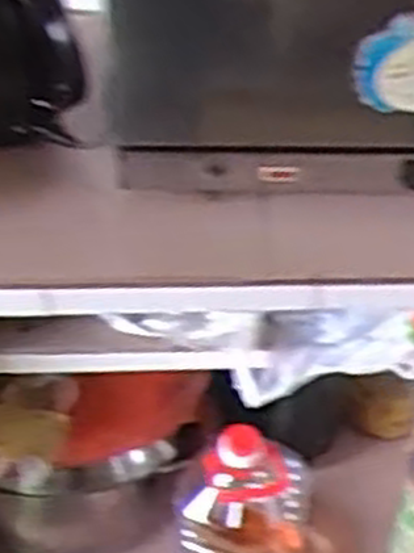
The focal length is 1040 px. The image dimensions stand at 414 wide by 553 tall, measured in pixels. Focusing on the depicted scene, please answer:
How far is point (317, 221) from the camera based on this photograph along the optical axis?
3.135 ft

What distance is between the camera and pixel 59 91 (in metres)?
0.971

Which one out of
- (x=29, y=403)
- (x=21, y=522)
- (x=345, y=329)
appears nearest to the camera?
(x=345, y=329)

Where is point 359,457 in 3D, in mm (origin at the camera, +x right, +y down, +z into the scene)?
(226, 270, 1532)

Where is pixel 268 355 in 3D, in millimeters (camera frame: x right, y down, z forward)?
(68, 87, 1141)

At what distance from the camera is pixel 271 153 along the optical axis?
927mm

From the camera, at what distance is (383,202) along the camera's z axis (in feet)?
3.149

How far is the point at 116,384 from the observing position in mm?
1264

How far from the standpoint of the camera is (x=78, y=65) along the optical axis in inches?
37.38

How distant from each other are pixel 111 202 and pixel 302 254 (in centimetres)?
18.4

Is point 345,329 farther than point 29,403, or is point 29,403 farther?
point 29,403

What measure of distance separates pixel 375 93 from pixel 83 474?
29.01 inches

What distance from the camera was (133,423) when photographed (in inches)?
51.51

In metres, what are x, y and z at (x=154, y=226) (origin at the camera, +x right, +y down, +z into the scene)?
(-0.048, -0.046, 0.970)

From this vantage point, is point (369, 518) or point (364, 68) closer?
point (364, 68)

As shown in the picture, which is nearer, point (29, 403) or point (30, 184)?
point (30, 184)

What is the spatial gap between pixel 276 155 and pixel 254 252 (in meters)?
0.092

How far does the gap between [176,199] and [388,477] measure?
0.725 metres

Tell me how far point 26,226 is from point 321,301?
0.912 feet

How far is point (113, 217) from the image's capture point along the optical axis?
3.188 ft

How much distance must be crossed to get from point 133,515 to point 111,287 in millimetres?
663

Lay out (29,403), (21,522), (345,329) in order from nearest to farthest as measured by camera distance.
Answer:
1. (345,329)
2. (29,403)
3. (21,522)

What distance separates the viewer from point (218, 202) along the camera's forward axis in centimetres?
97.3
